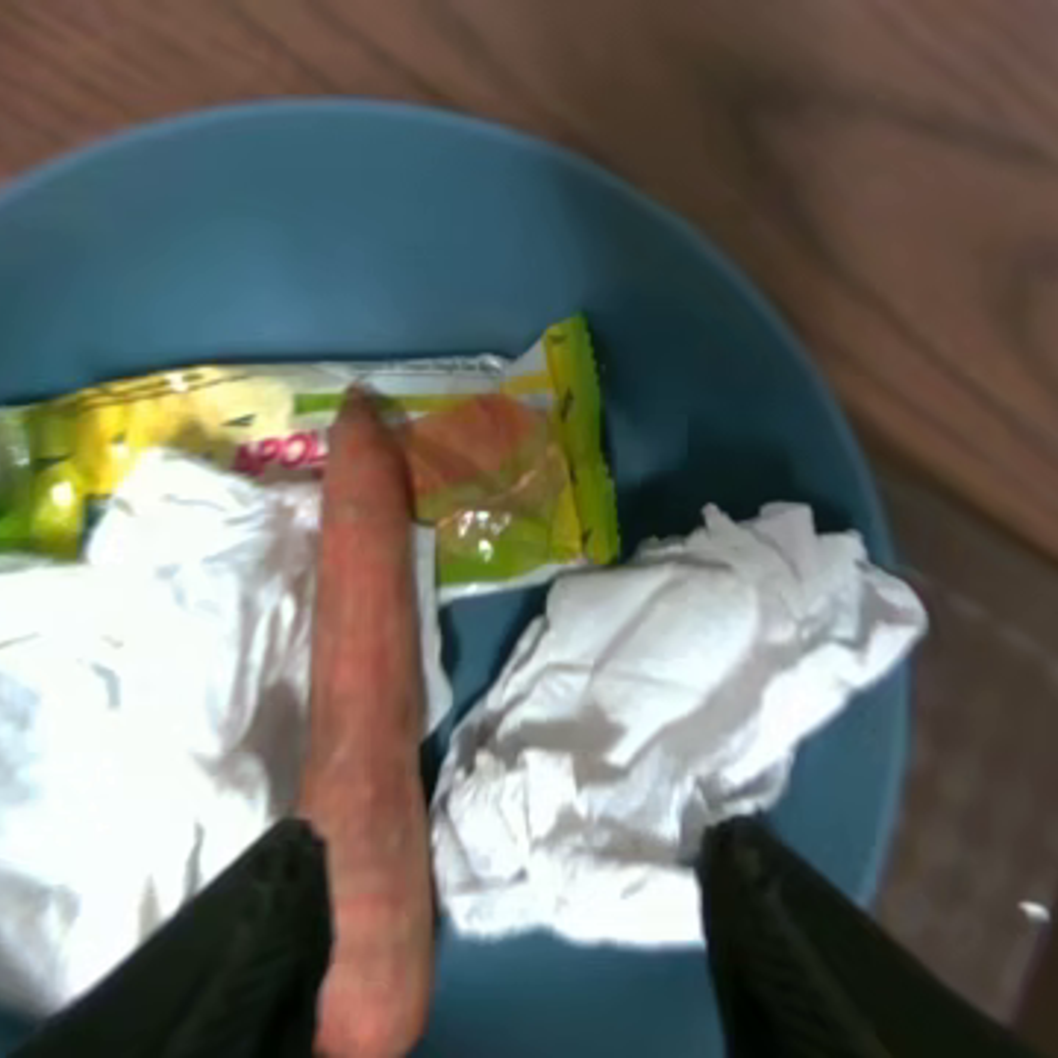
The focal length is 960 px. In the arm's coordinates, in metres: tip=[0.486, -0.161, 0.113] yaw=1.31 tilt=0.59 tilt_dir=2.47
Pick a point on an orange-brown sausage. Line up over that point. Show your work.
Orange-brown sausage: pixel (360, 797)
Going straight down, the gripper lands at: (387, 754)
Gap right in the picture ~ -0.005 m
Gap up in the picture ~ -0.008 m
Picture right, in the arm's axes = (cos(yaw), sin(yaw)) = (cos(1.31), sin(1.31)) = (0.258, 0.966)
Picture up, in the arm's axes = (-sin(yaw), cos(yaw)) = (-0.966, 0.258)
Move = gap right * picture right + gap up * picture up = -0.005 * (0.258, 0.966) + (-0.008) * (-0.966, 0.258) = (0.006, -0.007) m
Goal = tip + move = (0.486, -0.161) + (0.006, -0.007) = (0.492, -0.168) m
Length of the move = sqrt(0.006**2 + (-0.007)**2) = 0.009 m
Already lined up (within 0.02 m)? 0.009 < 0.02, so yes
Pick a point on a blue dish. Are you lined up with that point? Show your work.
Blue dish: pixel (274, 230)
Going straight down, the gripper lands at: (387, 754)
Gap right in the picture ~ -0.022 m
Gap up in the picture ~ 0.098 m
Picture right, in the arm's axes = (cos(yaw), sin(yaw)) = (cos(1.31), sin(1.31)) = (0.258, 0.966)
Picture up, in the arm's axes = (-sin(yaw), cos(yaw)) = (-0.966, 0.258)
Move = gap right * picture right + gap up * picture up = -0.022 * (0.258, 0.966) + 0.098 * (-0.966, 0.258) = (-0.100, 0.004) m
Goal = tip + move = (0.486, -0.161) + (-0.100, 0.004) = (0.386, -0.157) m
Length of the move = sqrt((-0.100)**2 + 0.004**2) = 0.100 m
Lined up (within 0.02 m)? 0.100 >= 0.02, so no
